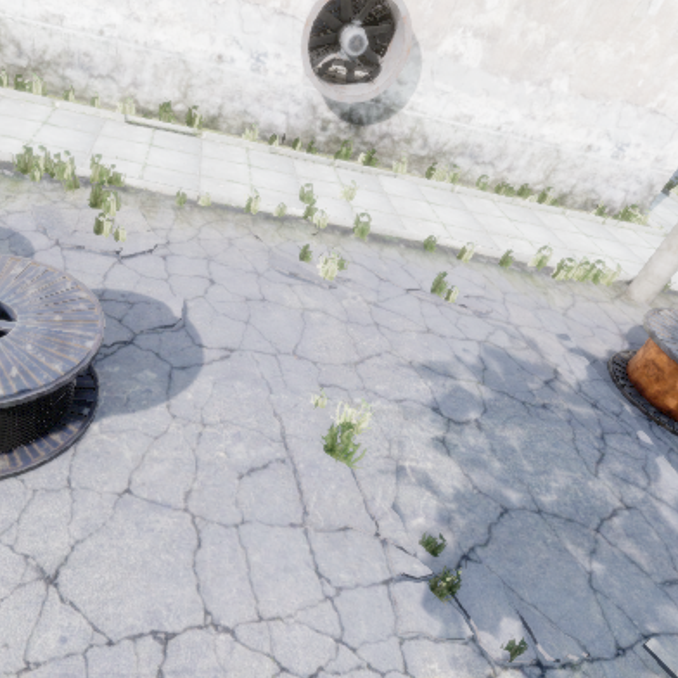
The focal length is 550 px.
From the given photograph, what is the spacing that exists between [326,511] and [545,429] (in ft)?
11.2

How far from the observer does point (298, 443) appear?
5.58 meters

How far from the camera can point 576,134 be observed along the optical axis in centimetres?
1401

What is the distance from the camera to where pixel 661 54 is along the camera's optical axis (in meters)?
13.2

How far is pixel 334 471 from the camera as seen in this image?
5457 millimetres

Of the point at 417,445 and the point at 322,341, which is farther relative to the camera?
the point at 322,341

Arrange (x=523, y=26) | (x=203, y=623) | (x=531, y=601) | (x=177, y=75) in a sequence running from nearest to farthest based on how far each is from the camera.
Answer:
(x=203, y=623) → (x=531, y=601) → (x=177, y=75) → (x=523, y=26)

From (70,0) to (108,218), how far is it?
228 inches

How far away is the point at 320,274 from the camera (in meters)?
8.46

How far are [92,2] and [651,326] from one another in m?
11.3

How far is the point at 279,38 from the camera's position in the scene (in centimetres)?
1137

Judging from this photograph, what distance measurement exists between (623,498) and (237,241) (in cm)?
607

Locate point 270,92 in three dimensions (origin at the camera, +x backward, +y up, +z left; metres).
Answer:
(-11.98, 5.38, 1.55)

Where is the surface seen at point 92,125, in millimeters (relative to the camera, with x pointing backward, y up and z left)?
(-10447, 4262, 4928)

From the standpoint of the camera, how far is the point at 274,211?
9608 mm

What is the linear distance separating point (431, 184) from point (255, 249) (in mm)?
6324

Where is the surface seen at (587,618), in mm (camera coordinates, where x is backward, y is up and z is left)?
(-5177, -2437, -2118)

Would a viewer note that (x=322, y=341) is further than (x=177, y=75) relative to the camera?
No

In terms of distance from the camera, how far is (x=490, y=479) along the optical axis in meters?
6.16

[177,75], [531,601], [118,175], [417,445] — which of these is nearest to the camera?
[531,601]

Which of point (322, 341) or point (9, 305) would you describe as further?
point (322, 341)

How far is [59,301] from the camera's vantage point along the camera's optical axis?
4.79 metres

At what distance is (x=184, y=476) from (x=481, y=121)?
11.5 meters
